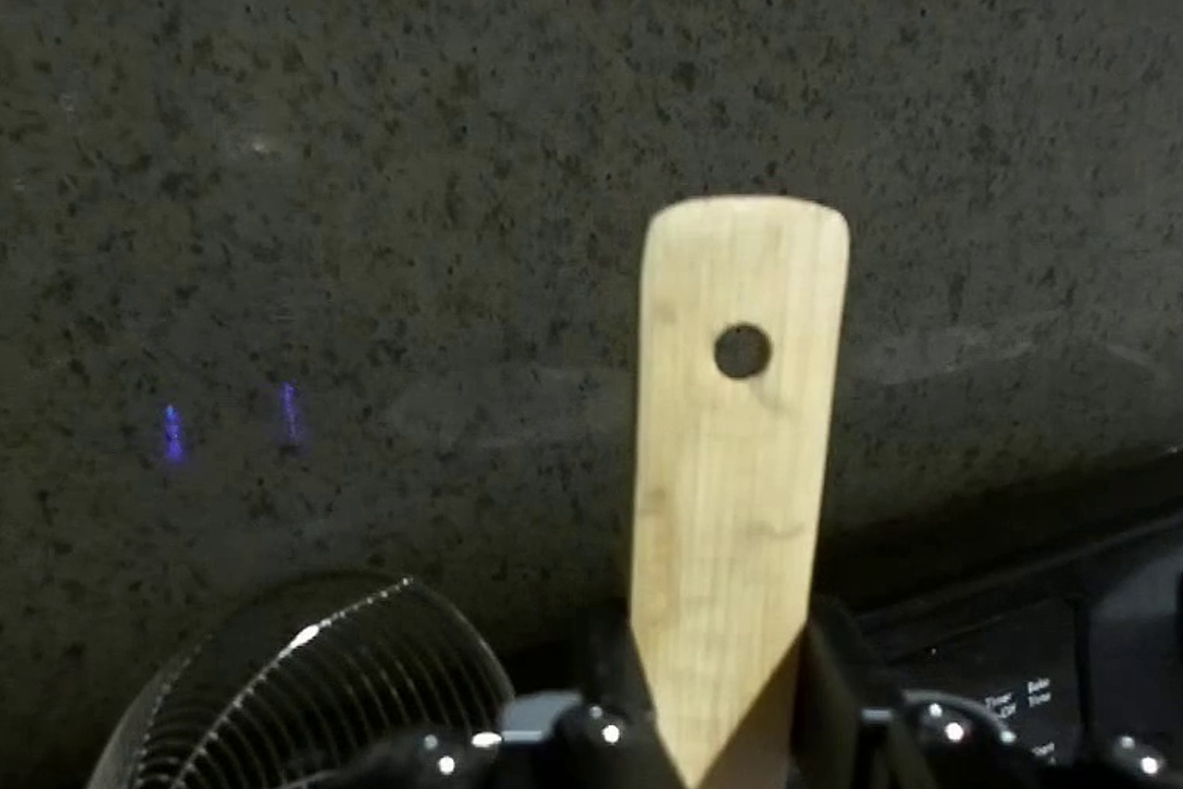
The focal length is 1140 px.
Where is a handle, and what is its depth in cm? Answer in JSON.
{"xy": [747, 252], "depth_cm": 13.5}
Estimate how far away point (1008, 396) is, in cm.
56.1
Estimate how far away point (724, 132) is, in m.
0.437
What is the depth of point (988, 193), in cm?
51.0
